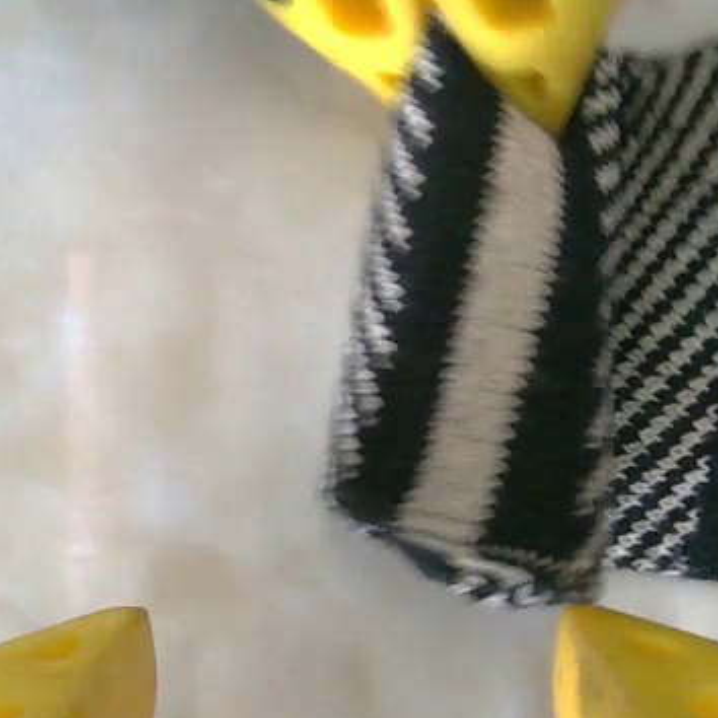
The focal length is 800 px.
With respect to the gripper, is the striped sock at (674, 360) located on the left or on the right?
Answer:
Right.
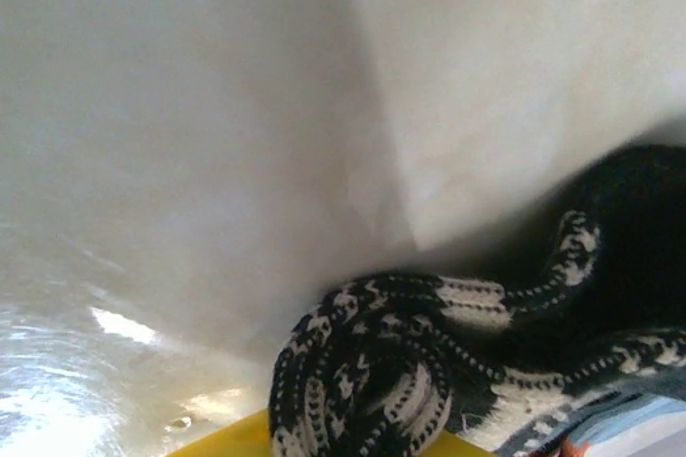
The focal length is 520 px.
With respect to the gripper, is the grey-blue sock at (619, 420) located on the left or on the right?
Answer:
Right.
